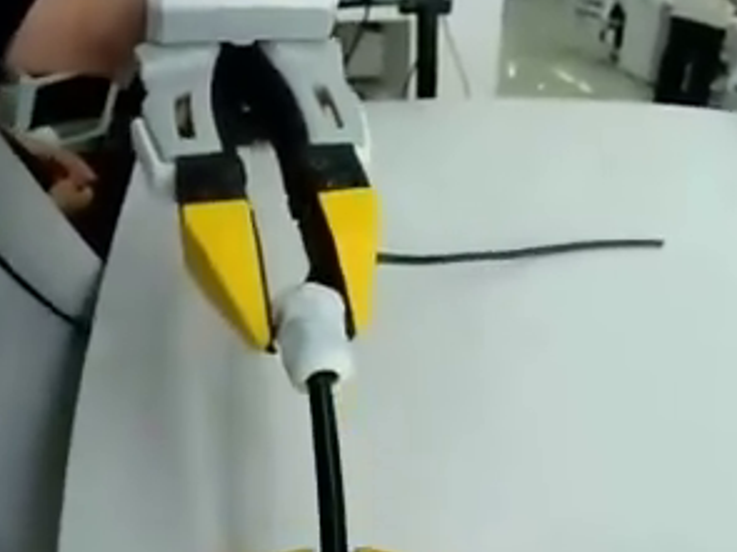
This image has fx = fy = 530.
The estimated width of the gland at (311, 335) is 0.02 meters.
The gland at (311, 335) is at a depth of 0.15 meters.
